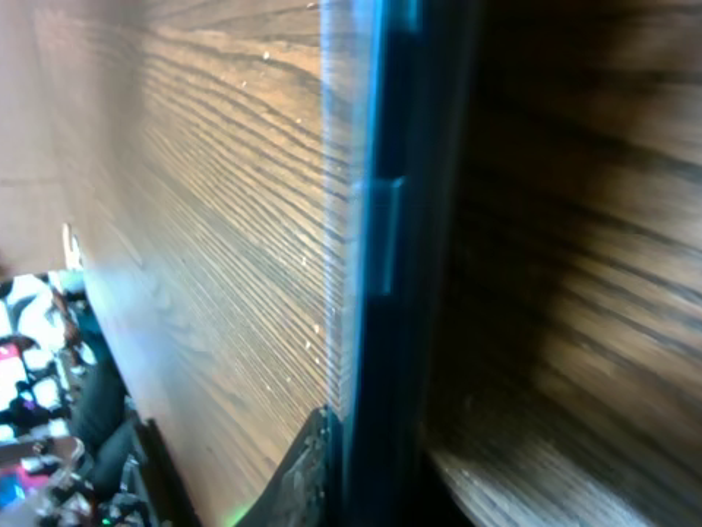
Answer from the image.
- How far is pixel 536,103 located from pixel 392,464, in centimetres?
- They're about 6.3cm apart.
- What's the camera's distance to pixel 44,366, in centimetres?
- Looks like 229.7cm.
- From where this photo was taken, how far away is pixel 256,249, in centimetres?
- 18.3cm or so.
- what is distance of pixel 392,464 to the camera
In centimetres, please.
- That's 7.3cm.
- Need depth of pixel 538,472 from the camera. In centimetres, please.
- Estimated at 9.3cm.
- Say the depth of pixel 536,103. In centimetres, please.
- That's 7.7cm.
